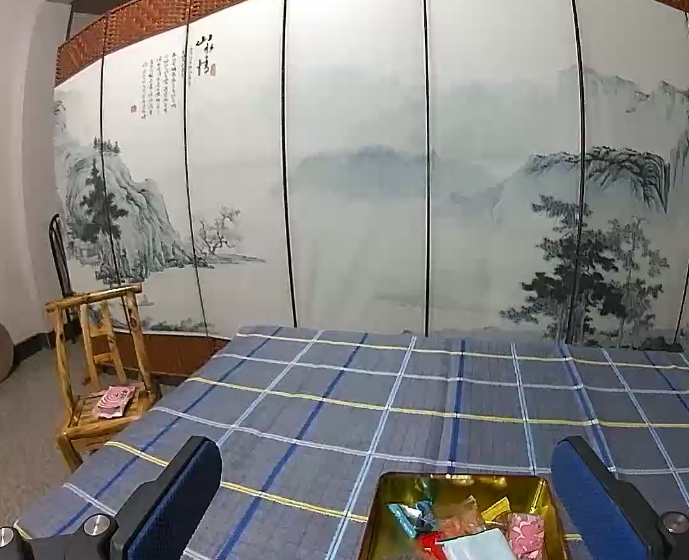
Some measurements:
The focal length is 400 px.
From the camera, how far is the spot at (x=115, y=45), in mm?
1453
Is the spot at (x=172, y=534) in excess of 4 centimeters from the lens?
Yes.
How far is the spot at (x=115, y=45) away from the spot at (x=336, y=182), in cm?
141.1
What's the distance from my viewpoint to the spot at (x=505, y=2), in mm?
990
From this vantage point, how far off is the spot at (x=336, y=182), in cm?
132.7
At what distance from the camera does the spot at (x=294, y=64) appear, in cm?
126.3
